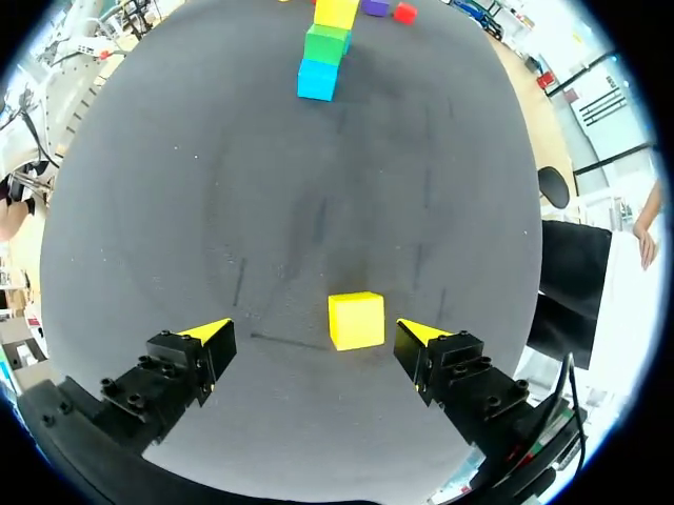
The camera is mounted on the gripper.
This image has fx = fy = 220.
For this photo, is the cube near 355,321 or the spot at 230,138 closer to the camera? Tell me briefly. Answer: The nearer one is the cube near 355,321.
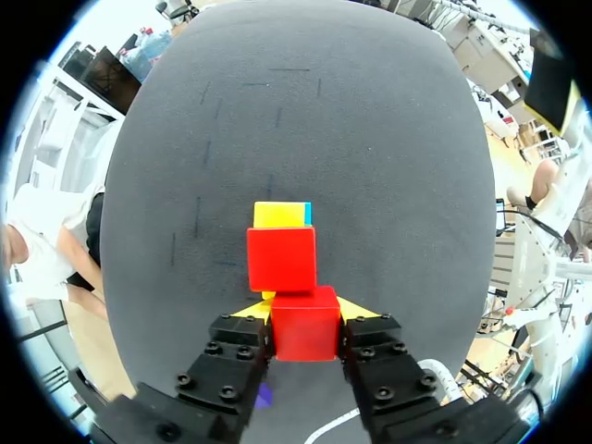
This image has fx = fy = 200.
For this photo, is the spot at 192,178 or the red cube near 304,324 closer to the camera? Tell me briefly. Answer: The nearer one is the red cube near 304,324.
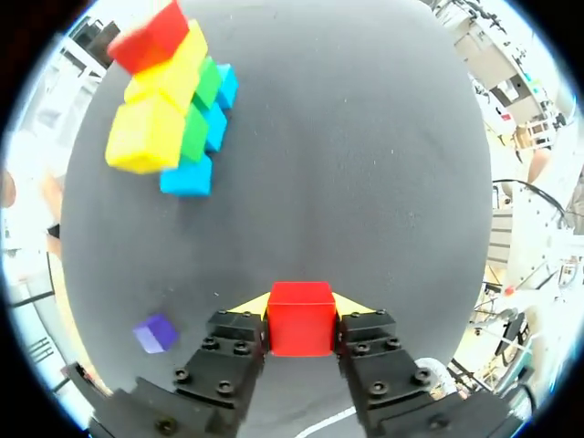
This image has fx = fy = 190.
For this photo, is the red cube near 301,322 or the purple cube near 154,333 closer to the camera? Tell me briefly. Answer: The nearer one is the red cube.
